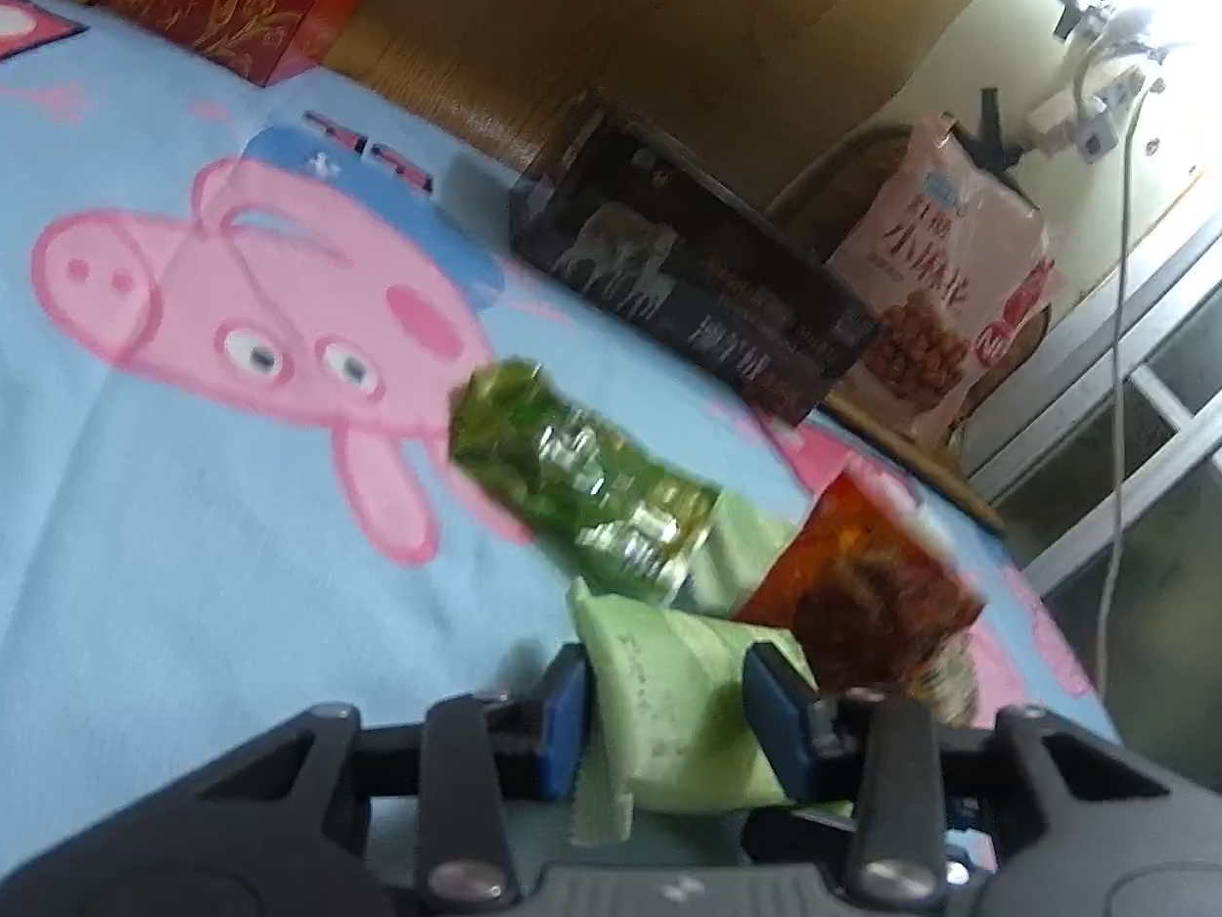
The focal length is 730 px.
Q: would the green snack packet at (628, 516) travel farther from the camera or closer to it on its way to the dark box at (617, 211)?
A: farther
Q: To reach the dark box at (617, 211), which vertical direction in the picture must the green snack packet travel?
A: up
